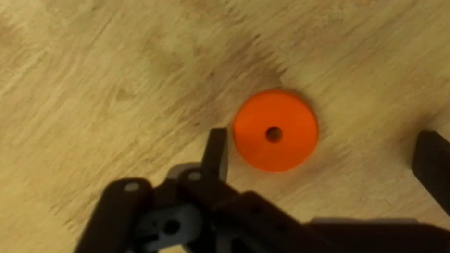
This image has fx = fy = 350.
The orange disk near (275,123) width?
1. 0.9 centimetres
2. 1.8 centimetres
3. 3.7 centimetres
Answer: 3
